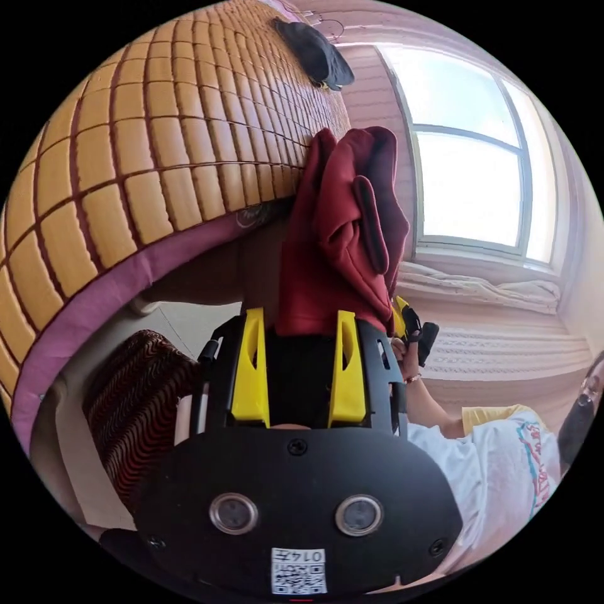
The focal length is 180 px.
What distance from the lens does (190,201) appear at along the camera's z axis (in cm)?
8.0

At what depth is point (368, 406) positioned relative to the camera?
0.208 ft

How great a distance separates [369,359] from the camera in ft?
0.271

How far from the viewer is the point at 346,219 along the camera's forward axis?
11.3 centimetres

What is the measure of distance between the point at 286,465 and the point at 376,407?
0.042 metres

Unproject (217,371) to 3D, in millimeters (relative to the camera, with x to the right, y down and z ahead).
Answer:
(-40, 29, 74)

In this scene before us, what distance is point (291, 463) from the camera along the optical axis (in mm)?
41

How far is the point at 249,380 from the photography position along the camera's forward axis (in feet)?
0.237

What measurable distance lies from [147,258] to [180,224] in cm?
2.8

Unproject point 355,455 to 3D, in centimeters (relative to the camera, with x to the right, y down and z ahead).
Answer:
(1.6, 4.5, 4.3)

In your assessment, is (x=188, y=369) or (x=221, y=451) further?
(x=188, y=369)

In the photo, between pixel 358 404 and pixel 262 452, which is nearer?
pixel 262 452

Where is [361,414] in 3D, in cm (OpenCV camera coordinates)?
(2.3, 4.1, 6.1)

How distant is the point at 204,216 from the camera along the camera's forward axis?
93mm

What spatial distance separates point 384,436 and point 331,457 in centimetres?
1.9

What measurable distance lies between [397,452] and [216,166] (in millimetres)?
173

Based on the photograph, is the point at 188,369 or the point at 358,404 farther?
the point at 188,369

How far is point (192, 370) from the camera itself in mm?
250

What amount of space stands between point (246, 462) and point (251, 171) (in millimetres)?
178

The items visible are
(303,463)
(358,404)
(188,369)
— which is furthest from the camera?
(188,369)

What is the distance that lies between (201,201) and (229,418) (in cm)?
11.8

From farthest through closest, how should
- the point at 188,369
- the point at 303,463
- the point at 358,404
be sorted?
the point at 188,369 > the point at 358,404 > the point at 303,463

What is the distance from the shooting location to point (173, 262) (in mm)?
102
